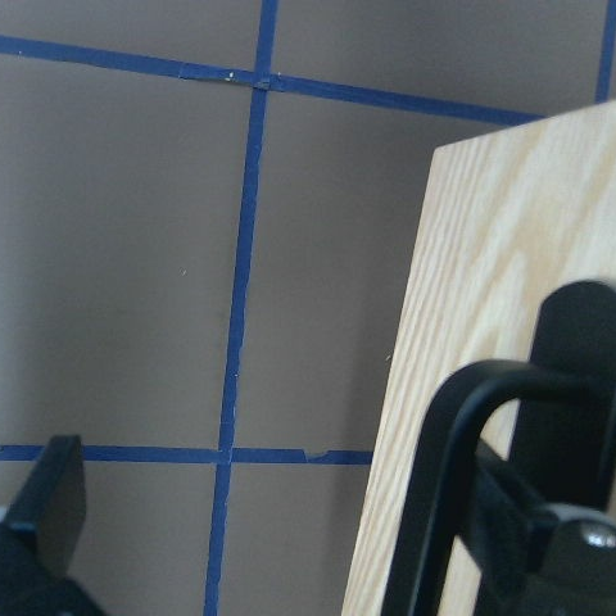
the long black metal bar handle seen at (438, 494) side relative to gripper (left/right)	Right.
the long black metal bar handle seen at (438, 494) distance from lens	13.2 cm.
